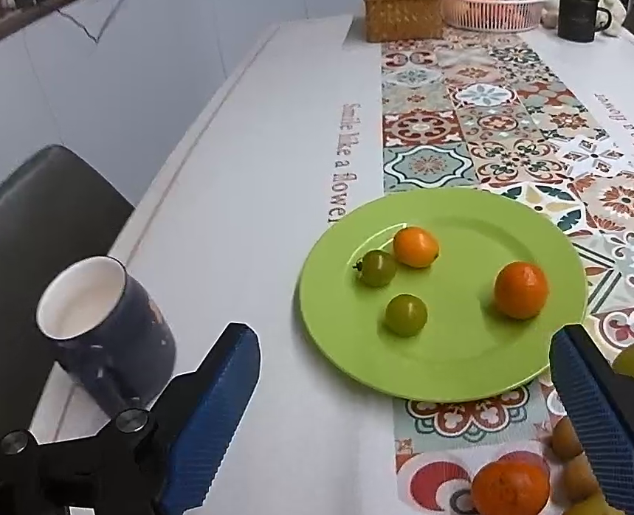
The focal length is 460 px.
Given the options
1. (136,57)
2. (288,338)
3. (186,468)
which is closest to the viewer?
(186,468)

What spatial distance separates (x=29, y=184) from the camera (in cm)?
44.0

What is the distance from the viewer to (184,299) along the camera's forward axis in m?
0.39

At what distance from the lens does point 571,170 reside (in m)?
0.43

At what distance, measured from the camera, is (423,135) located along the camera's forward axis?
53.1 cm

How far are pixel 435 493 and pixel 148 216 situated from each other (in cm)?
41.4

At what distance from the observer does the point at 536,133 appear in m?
0.49

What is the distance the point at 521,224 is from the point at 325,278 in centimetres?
17.3

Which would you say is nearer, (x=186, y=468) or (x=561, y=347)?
(x=186, y=468)

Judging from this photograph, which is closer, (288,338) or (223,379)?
(223,379)

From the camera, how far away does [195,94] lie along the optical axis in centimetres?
166.1

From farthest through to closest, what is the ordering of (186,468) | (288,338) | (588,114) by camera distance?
(588,114), (288,338), (186,468)

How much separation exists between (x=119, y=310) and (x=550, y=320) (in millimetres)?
291

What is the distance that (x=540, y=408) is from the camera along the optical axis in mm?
256

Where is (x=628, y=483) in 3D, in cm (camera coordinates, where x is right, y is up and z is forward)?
(5.4, -4.4, 6.1)

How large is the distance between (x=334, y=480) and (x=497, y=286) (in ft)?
0.56

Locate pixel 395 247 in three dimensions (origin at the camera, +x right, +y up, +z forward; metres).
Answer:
(0.062, 0.008, 0.356)

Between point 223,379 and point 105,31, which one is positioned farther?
point 105,31

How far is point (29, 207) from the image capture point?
1.418 ft

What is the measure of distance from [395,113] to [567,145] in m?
0.23

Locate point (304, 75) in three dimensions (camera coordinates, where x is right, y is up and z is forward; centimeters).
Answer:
(-3.0, 31.6, 75.4)

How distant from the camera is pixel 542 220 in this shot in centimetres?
35.3

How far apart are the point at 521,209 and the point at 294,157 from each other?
0.28 metres
